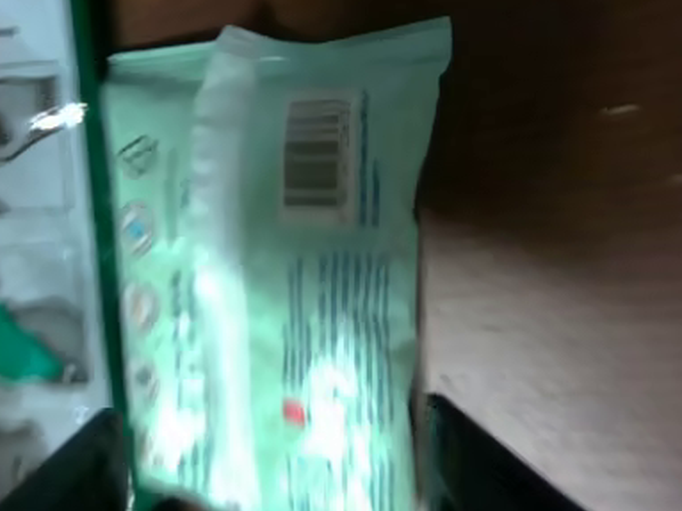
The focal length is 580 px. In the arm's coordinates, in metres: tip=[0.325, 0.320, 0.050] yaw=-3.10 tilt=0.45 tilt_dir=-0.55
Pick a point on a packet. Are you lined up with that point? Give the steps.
Packet: pixel (267, 171)
Where the gripper would land: (319, 375)
Gap right in the image: about -0.012 m
Gap up in the image: about 0.044 m
Image right, in the arm's axes = (cos(yaw), sin(yaw)) = (cos(-3.10), sin(-3.10)) = (-0.999, -0.042)
Image up, in the arm's axes = (-sin(yaw), cos(yaw)) = (0.042, -0.999)
Move = gap right * image right + gap up * image up = -0.012 * (-0.999, -0.042) + 0.044 * (0.042, -0.999) = (0.014, -0.043) m
New position = tip + move = (0.325, 0.320) + (0.014, -0.043) = (0.339, 0.277) m
Length of the move = sqrt(0.014^2 + (-0.043)^2) = 0.045 m
Lined up (within 0.02 m)? 0.045 >= 0.02, so no
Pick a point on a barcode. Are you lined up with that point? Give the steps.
Barcode: pixel (319, 121)
Where the gripper would land: (319, 375)
Gap right in the image: about -0.002 m
Gap up in the image: about 0.054 m
Image right, in the arm's axes = (cos(yaw), sin(yaw)) = (cos(-3.10), sin(-3.10)) = (-0.999, -0.042)
Image up, in the arm's axes = (-sin(yaw), cos(yaw)) = (0.042, -0.999)
Move = gap right * image right + gap up * image up = -0.002 * (-0.999, -0.042) + 0.054 * (0.042, -0.999) = (0.004, -0.054) m
New position = tip + move = (0.325, 0.320) + (0.004, -0.054) = (0.329, 0.266) m
Length of the move = sqrt(0.004^2 + (-0.054)^2) = 0.054 m
Lined up (within 0.02 m)? 0.054 >= 0.02, so no
